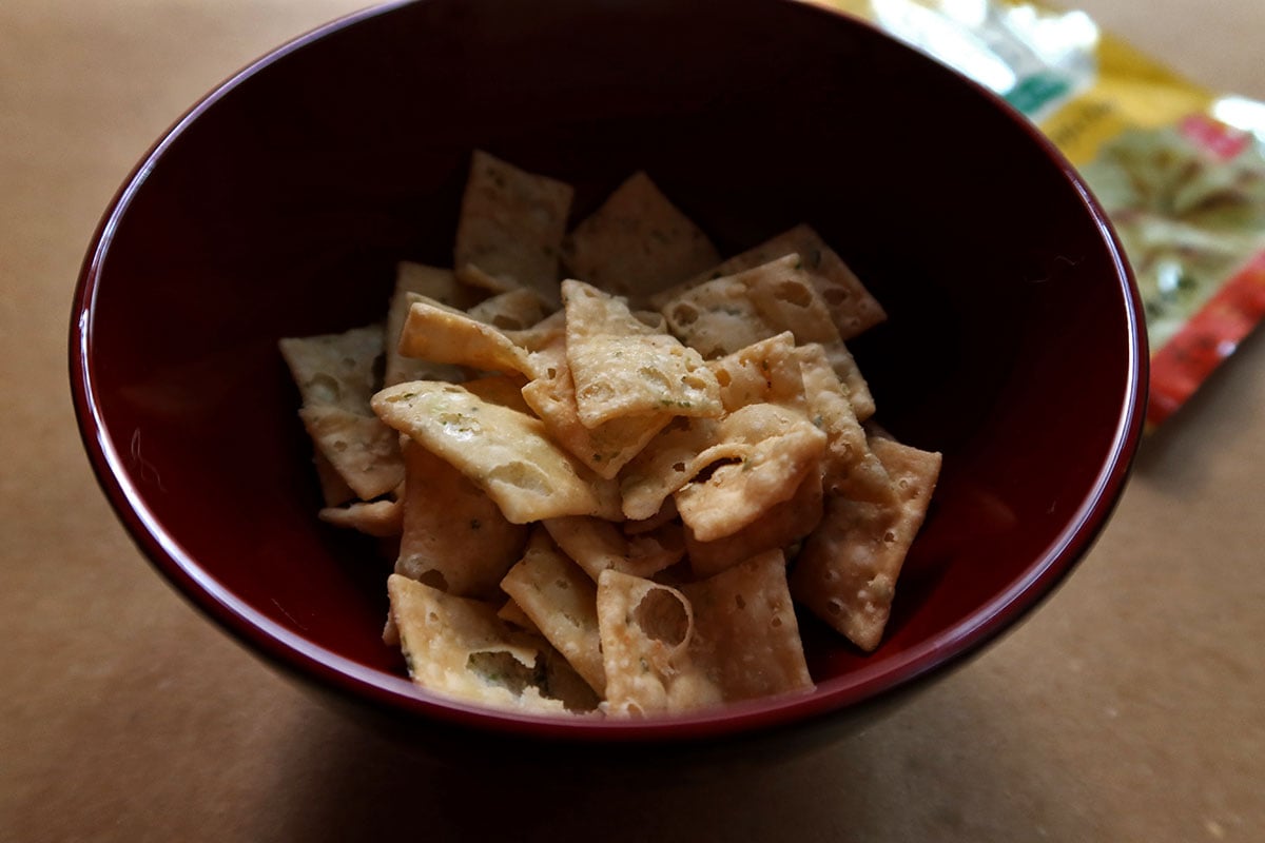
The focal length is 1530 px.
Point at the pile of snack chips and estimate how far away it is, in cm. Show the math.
Location: (615, 455)
Endpoints: (291, 369), (913, 536)
Size in pixels = sqrt((913 - 291)^2 + (536 - 369)^2) = 644 px
True size: about 7.8 cm
Distance from the camera = focal length * true size / size in pixels = 1530 * 7.8 / 644 = 18.5 cm
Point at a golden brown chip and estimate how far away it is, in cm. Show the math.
Location: (498, 452)
Endpoints: (384, 390), (616, 515)
Size in pixels = sqrt((616 - 384)^2 + (515 - 390)^2) = 264 px
True size: about 3.1 cm
Distance from the camera = focal length * true size / size in pixels = 1530 * 3.1 / 264 = 18.0 cm
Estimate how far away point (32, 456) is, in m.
0.224
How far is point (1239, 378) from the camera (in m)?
0.243
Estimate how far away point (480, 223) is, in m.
0.214
